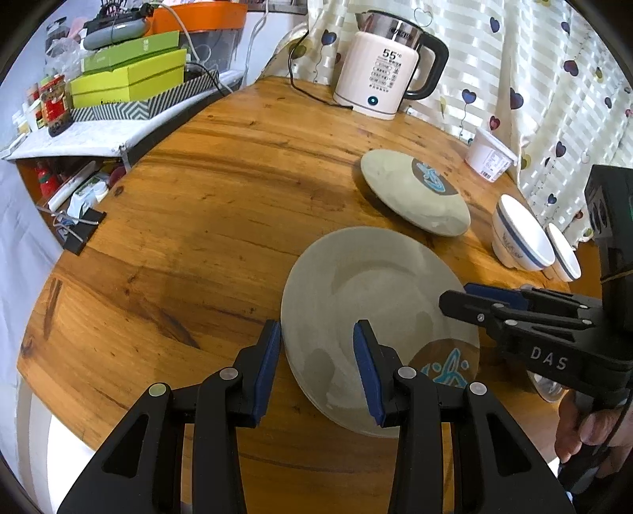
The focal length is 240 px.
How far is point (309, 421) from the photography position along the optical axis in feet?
0.40

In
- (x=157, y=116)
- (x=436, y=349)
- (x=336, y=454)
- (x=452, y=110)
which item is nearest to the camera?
(x=336, y=454)

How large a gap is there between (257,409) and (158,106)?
44.3 centimetres

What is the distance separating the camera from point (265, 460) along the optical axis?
0.338 feet

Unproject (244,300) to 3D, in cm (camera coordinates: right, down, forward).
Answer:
(-4.7, 2.4, 15.7)

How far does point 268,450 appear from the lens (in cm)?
10.7

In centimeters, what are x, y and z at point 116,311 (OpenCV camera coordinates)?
(-13.9, 3.3, 12.6)

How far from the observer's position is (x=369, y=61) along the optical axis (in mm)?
332

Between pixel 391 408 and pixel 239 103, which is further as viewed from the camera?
pixel 239 103

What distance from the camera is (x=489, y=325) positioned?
0.11 metres

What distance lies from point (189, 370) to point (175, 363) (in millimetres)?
10

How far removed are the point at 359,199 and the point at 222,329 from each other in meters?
0.18

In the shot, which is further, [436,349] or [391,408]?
[436,349]

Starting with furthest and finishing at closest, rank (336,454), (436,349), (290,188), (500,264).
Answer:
(500,264), (290,188), (436,349), (336,454)

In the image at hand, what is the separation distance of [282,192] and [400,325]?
6.20 inches

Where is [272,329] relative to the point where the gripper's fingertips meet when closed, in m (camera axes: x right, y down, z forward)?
(-0.019, -0.005, -0.021)

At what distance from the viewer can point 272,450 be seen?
108 millimetres

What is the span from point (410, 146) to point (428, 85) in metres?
0.20

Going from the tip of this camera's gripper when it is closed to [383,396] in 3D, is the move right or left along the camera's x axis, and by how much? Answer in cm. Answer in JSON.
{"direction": "right", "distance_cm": 2.3}

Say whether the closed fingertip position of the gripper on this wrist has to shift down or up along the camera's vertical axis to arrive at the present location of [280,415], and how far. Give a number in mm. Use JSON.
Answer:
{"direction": "down", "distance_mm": 53}

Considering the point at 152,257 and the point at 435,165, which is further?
the point at 435,165

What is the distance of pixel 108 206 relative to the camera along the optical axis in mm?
170

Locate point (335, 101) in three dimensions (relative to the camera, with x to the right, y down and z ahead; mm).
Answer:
(45, -356, 440)

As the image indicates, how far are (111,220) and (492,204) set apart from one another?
0.55 m

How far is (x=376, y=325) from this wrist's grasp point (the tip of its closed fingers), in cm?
4.6

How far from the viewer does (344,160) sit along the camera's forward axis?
0.28 metres

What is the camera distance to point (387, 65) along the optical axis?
0.33 meters
